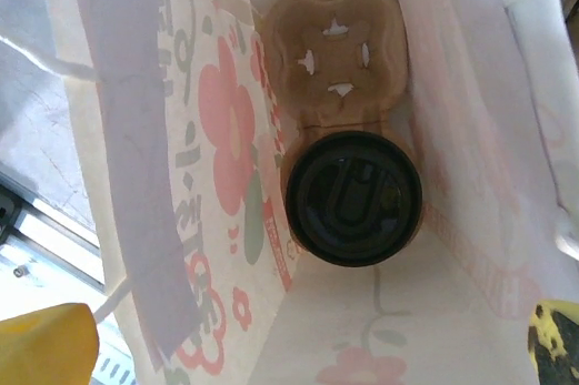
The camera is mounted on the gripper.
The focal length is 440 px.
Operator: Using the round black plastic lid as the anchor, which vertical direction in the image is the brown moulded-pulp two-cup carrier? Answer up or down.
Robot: up
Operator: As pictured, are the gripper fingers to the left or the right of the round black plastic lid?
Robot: left
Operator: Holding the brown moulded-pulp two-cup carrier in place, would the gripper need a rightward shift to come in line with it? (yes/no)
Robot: yes
